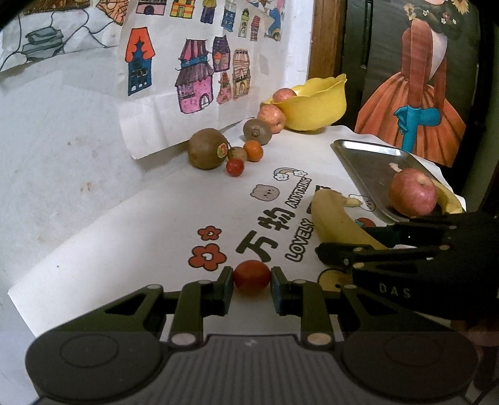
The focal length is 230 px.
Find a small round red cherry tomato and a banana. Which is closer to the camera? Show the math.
Small round red cherry tomato: pixel (252, 274), depth: about 14.4 cm
Banana: pixel (333, 225), depth: about 19.1 cm
Depths: 14.4 < 19.1
Closer: small round red cherry tomato
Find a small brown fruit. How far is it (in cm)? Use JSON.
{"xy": [255, 130], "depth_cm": 39.7}
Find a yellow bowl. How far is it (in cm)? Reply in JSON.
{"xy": [319, 103], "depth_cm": 43.3}
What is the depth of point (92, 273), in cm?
15.6
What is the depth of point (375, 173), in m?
0.374
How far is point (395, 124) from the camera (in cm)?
78.7
